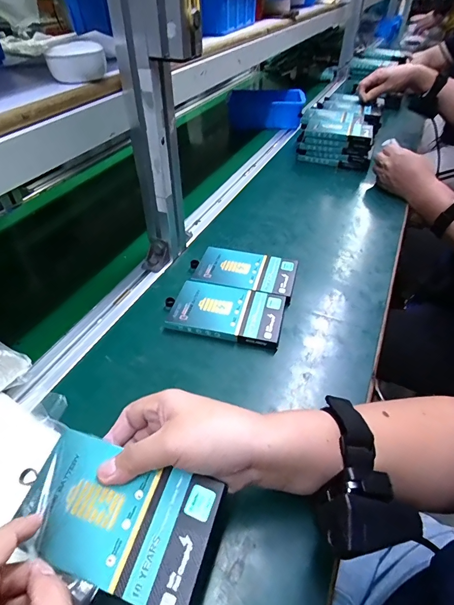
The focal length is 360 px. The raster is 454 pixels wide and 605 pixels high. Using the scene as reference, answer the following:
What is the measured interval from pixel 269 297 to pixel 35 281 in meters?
0.563

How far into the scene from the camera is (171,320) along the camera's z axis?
432 mm

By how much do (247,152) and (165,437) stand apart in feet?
2.905

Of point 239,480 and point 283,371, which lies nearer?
point 239,480

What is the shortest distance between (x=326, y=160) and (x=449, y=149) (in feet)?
2.774

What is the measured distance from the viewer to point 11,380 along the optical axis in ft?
1.135

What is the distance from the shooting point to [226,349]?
414mm

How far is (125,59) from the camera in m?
0.364

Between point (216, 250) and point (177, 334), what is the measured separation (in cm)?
15.4

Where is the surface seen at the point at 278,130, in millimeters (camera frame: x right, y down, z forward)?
(131, -444, 915)

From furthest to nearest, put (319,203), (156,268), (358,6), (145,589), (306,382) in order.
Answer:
(358,6), (319,203), (156,268), (306,382), (145,589)

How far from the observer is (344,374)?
1.259 ft

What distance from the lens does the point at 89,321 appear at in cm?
44.6

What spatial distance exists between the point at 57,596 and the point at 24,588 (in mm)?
29

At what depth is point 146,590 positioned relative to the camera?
211 mm

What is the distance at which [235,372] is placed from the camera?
390mm

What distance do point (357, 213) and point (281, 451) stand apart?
0.532m

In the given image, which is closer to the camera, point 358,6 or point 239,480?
point 239,480

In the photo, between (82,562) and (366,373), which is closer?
(82,562)

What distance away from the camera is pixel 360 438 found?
0.847 feet

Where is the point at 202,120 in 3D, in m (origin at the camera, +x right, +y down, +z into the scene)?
(-0.082, -0.603, 1.179)

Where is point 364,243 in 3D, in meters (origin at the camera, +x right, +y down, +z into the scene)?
(0.216, -0.092, 0.559)

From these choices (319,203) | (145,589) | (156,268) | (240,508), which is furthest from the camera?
(319,203)
